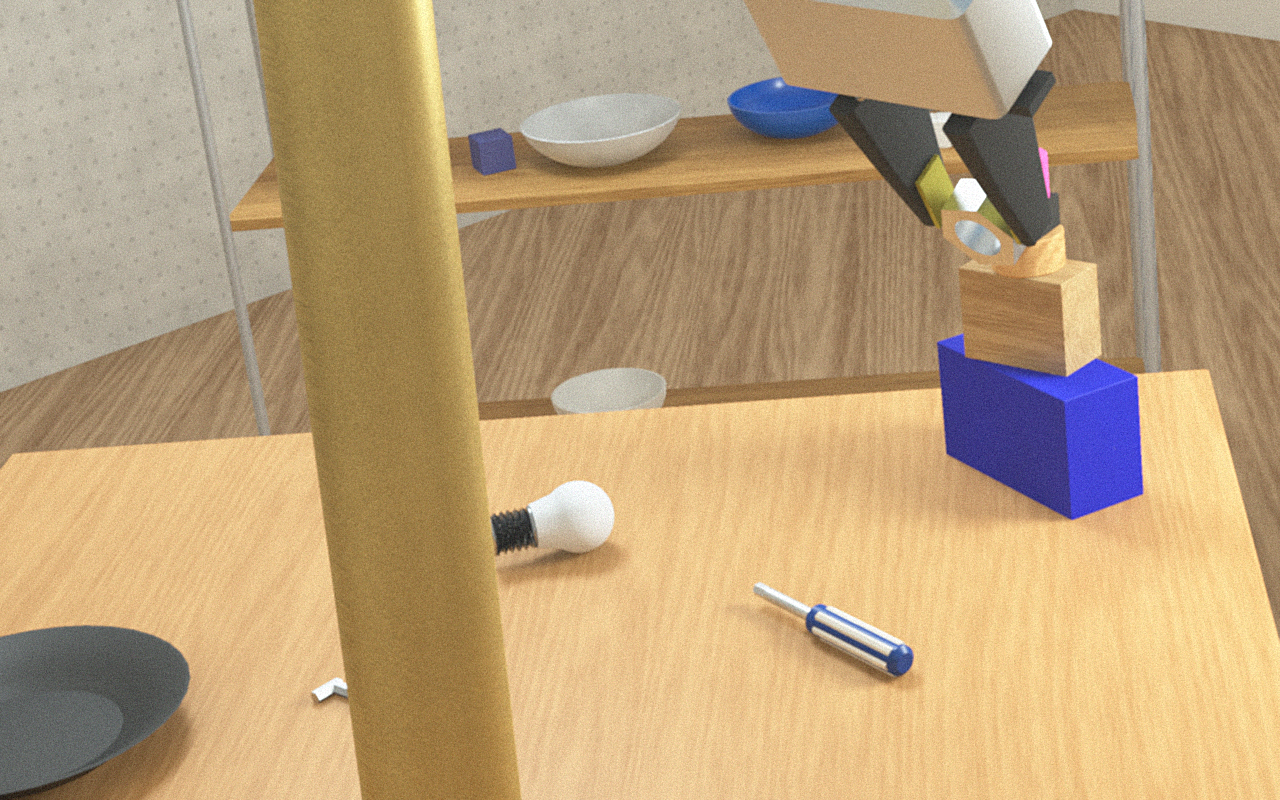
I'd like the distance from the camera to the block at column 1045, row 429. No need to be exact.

148 cm

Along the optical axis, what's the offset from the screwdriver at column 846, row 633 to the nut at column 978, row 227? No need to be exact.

-31 cm

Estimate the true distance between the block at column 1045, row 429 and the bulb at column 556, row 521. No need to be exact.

28 cm

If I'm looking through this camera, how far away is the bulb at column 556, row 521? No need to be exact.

150 cm

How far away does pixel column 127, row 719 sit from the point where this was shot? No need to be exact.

139 cm

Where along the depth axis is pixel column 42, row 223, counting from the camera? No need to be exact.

398 cm

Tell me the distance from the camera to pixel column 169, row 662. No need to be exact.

141 cm

